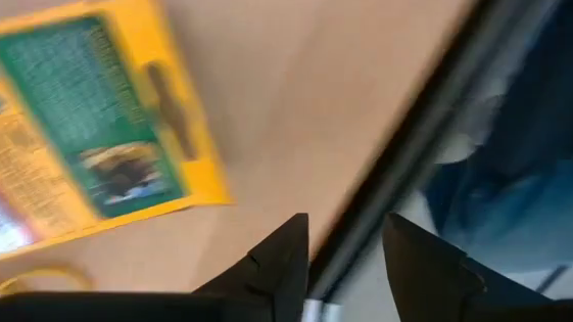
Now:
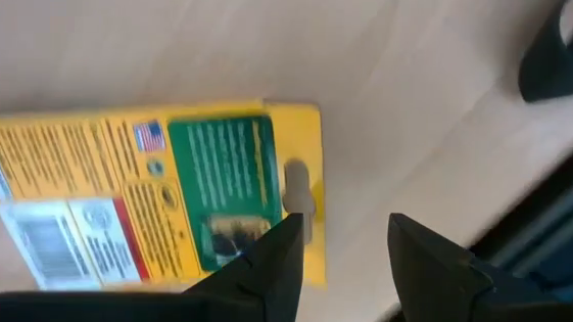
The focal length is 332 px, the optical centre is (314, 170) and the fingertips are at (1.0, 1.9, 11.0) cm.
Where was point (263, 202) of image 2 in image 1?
[139, 122]
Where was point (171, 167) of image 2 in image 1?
[15, 99]
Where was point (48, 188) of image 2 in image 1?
out of view
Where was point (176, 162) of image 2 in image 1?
[19, 91]
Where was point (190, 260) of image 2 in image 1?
[79, 209]
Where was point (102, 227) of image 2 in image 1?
out of view
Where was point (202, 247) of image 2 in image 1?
[88, 192]
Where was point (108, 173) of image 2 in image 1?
out of view
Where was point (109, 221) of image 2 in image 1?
out of view
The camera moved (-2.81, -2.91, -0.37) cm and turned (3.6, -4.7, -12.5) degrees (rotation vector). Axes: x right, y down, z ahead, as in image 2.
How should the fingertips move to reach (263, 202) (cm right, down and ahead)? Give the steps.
Same point in image 1: (139, 122)
Lens distortion: small
With the camera's turn undone = (139, 122) rotated by (-3.6, 4.7, 12.5) degrees = (185, 112)
Disparity in y = 112 - 202 = -90 px
Pixels from centre = 112 - 170 = -58 px
Depth = (focal length * move down - pixels from centre * move ahead) / disparity = (332 * (-2.91) - (-58) * (-0.37)) / (-90) = (-966.12 - 21.46) / (-90) = -987.58 / (-90) = 11.0 cm
Right of the camera = (x - centre x) * depth / focal length = (263 - 314) * 11.0 / 332 = -1.7 cm
Down from the camera = (y - centre y) * depth / focal length = (202 - 170) * 11.0 / 332 = 1.1 cm
Offset = (right, down, depth) - fingertips = (-1.7, 1.1, 11.0) - (1.0, 1.9, 11.0) = (-2.7, -0.8, 0.0) cm
Between the fingers? maybe
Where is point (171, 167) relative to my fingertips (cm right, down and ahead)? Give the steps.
Same point in image 1: (15, 99)
Lens distortion: small
With the camera's turn undone = (15, 99) rotated by (-3.6, 4.7, 12.5) degrees = (83, 69)
Disparity in y = 69 - 167 = -98 px
Pixels from centre = 69 - 170 = -101 px
Depth = (focal length * move down - pixels from centre * move ahead) / disparity = (332 * (-2.91) - (-101) * (-0.37)) / (-98) = (-966.12 - 37.37) / (-98) = -1003.49 / (-98) = 10.2 cm
Right of the camera = (x - centre x) * depth / focal length = (171 - 314) * 10.2 / 332 = -4.4 cm
Down from the camera = (y - centre y) * depth / focal length = (167 - 170) * 10.2 / 332 = -0.1 cm
Offset = (right, down, depth) - fingertips = (-4.4, -0.1, 10.2) - (1.0, 1.9, 11.0) = (-5.4, -2.0, -0.8) cm
Between the fingers? no
